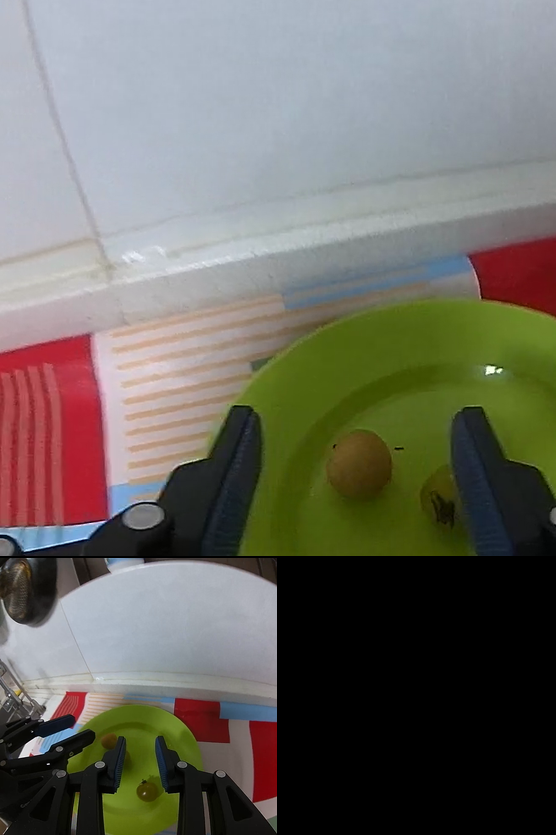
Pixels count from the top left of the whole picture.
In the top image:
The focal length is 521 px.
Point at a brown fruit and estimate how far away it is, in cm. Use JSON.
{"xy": [359, 464], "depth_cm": 18.9}
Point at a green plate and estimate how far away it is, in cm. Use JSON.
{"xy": [295, 433], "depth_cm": 21.1}
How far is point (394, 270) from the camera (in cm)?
27.5
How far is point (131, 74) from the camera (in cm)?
18.3
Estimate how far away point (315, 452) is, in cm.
20.9
